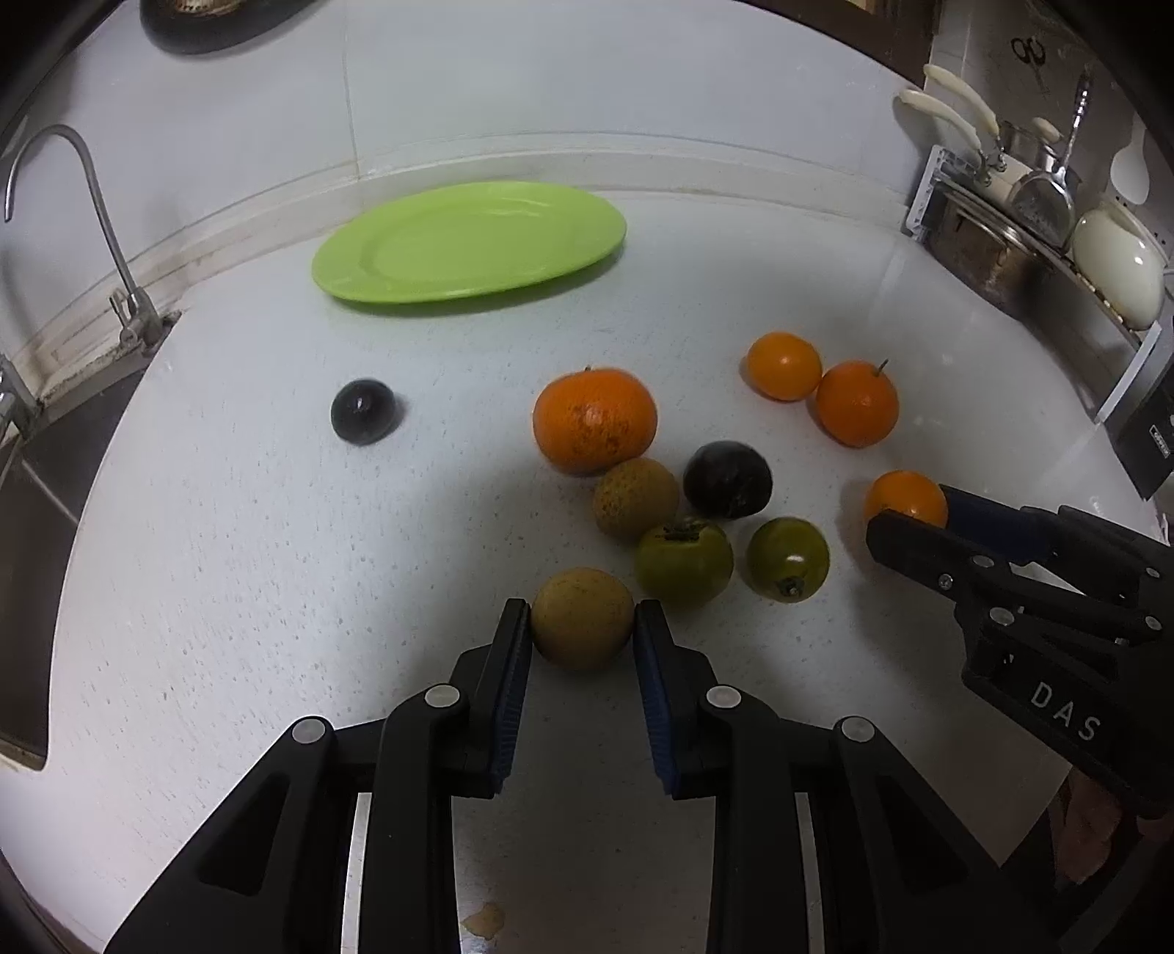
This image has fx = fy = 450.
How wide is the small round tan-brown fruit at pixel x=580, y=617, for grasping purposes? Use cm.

2.4 centimeters.

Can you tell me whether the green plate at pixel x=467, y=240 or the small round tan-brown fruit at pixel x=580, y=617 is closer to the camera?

The small round tan-brown fruit.

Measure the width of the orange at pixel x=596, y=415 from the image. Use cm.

4.0 centimeters.

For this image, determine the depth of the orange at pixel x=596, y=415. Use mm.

136 millimeters.

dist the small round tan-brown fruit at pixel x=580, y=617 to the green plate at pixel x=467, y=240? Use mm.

284 millimeters.

